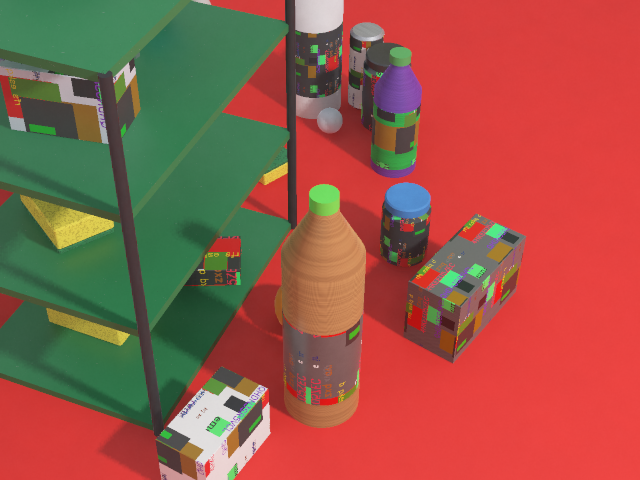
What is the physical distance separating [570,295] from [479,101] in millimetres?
452

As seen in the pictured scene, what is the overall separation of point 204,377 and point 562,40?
3.173ft

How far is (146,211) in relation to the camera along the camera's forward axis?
1220mm

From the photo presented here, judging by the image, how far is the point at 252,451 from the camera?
1159 millimetres

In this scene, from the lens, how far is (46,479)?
3.734 feet

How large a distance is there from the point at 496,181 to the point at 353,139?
0.233m

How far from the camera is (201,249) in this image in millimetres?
1171

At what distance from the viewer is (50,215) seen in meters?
1.158

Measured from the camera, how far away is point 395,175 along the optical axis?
1.537 meters

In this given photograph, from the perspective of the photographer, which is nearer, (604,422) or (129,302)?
(129,302)

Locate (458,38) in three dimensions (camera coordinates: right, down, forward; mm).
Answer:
(245, -356, 1839)

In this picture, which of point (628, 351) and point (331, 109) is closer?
point (628, 351)

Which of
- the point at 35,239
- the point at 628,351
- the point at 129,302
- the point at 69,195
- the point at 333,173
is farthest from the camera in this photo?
the point at 333,173

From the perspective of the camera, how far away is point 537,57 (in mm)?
1794

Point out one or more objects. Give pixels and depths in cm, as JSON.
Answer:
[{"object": "box", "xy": [463, 287], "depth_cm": 122.7}]

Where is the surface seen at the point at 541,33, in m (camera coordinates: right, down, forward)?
(0.395, -0.368, 1.854)

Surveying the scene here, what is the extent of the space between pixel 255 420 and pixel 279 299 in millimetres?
186

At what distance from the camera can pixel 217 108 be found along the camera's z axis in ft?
3.624
